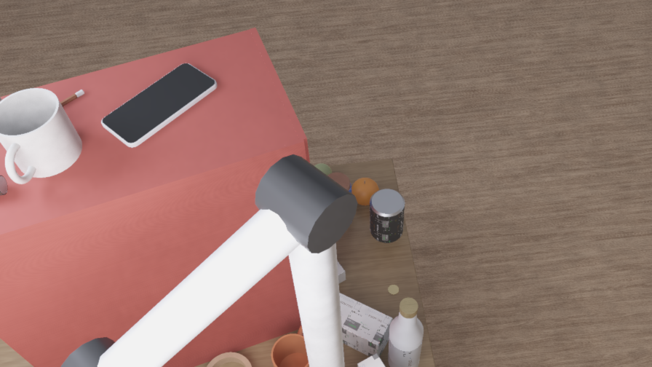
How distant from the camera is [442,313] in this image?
1885 mm

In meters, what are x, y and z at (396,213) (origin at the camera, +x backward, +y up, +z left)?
(-1.256, -0.063, -0.148)

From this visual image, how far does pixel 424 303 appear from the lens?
6.267 feet

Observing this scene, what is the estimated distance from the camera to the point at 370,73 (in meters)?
2.59

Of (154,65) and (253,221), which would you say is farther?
(154,65)

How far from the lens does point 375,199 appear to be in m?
1.28

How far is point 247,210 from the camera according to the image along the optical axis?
2.887ft

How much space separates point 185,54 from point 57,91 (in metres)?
0.20

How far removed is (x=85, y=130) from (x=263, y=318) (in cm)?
49.2

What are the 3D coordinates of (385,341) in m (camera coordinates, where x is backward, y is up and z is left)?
(-1.173, -0.308, -0.115)

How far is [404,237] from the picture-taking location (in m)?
1.34

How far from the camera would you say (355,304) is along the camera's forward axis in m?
1.17

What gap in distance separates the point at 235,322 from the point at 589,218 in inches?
56.66

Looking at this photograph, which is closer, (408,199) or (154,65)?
(154,65)

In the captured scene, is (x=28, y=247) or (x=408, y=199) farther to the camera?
(x=408, y=199)

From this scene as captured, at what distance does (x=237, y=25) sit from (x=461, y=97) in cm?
112.4

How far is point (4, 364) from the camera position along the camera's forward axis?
1220 mm

